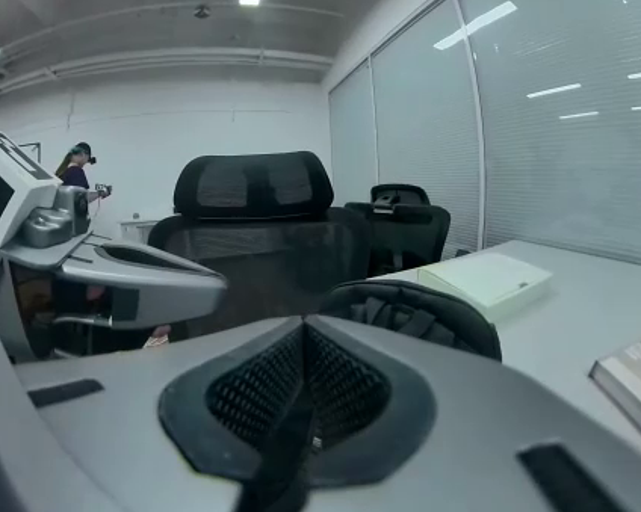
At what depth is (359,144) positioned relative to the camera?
7.385 ft

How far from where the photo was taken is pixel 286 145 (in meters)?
2.799

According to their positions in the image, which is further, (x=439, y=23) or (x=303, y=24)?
(x=303, y=24)

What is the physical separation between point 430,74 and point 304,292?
5.567 ft

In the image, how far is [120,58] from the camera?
1436mm

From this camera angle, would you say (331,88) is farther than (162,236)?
Yes

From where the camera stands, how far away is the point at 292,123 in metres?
2.755

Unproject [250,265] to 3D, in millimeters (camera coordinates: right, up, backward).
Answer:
(-150, -22, -483)

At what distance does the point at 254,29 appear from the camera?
2.037 metres

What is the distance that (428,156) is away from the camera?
1.451 metres

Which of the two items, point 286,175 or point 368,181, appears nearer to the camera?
point 286,175

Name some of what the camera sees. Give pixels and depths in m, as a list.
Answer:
- pale flat box (487, 278): 0.522 m

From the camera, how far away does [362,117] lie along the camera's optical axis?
2101 mm

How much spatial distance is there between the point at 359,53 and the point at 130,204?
3.332 m

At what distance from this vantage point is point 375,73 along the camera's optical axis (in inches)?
67.61

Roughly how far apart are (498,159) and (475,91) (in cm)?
42.1

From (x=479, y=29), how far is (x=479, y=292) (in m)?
1.470

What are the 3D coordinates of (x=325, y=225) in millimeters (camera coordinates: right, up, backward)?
(12, 66, -501)
